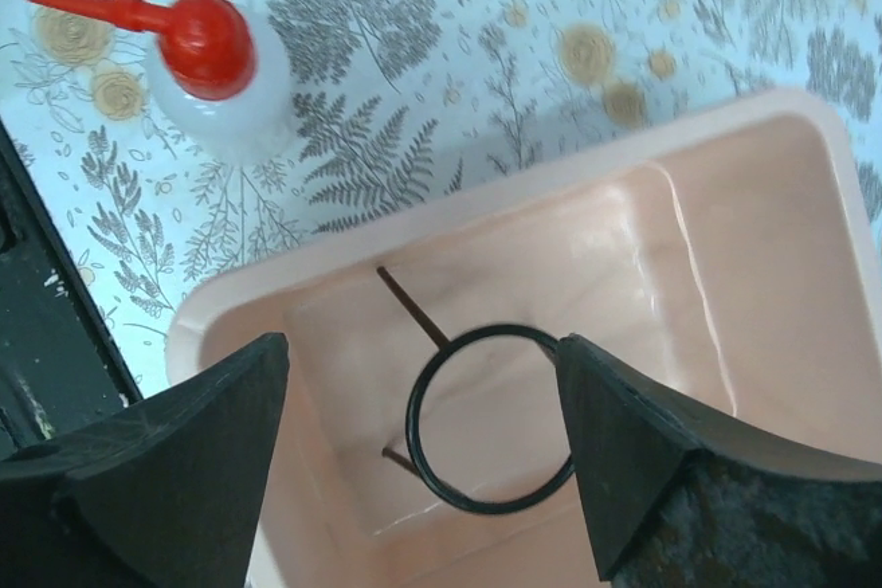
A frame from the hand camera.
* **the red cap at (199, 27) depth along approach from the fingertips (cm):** 10.5
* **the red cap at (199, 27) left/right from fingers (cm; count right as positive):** -7.5
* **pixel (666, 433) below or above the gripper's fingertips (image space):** below
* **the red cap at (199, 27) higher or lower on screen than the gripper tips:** higher
